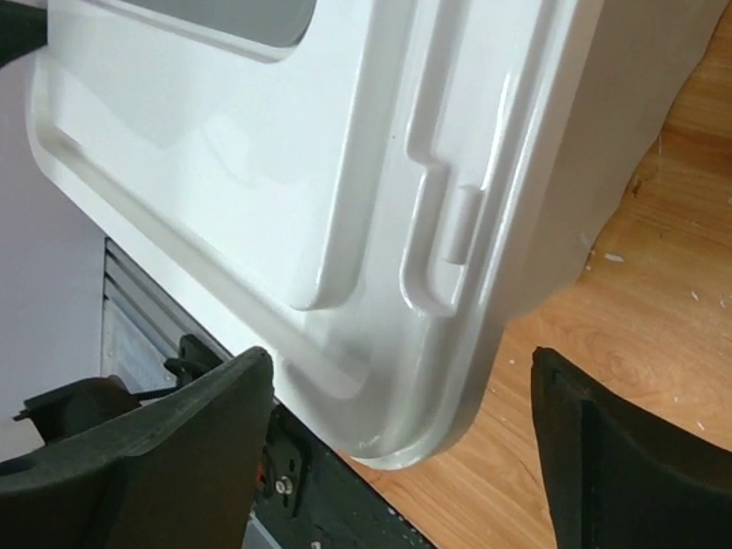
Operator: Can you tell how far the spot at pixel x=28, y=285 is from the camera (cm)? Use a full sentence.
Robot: From where the picture was taken, the spot at pixel x=28, y=285 is about 68.0 cm away.
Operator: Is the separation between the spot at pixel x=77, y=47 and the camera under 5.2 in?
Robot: no
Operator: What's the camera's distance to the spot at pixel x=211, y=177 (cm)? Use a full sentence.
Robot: The range from the camera to the spot at pixel x=211, y=177 is 18.8 cm.
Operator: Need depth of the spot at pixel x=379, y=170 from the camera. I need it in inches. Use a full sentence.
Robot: The spot at pixel x=379, y=170 appears at a camera distance of 5.4 in.
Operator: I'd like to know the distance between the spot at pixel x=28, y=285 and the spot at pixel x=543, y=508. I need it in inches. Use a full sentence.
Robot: The segment joining the spot at pixel x=28, y=285 and the spot at pixel x=543, y=508 has a length of 24.0 in.
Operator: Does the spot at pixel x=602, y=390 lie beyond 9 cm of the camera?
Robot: yes
